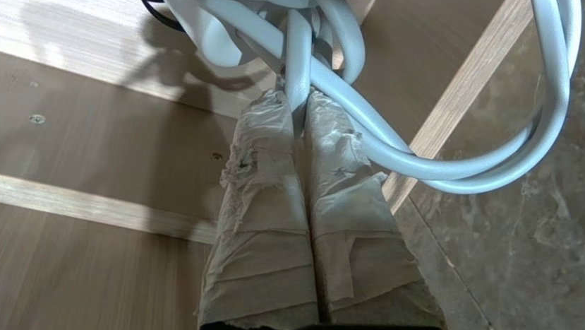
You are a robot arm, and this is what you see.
the surface at (x=67, y=196) z distance from camera	23.7 cm
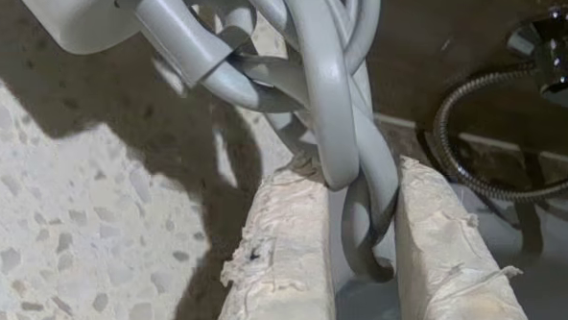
the surface at (x=93, y=104) z distance from camera	14.9 cm
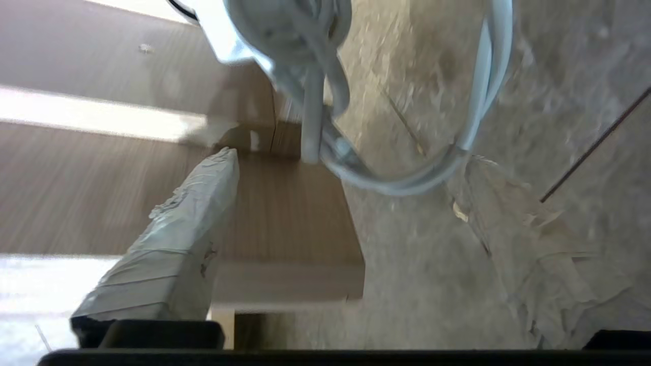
the surface at (x=550, y=40) z distance from camera	16.9 cm
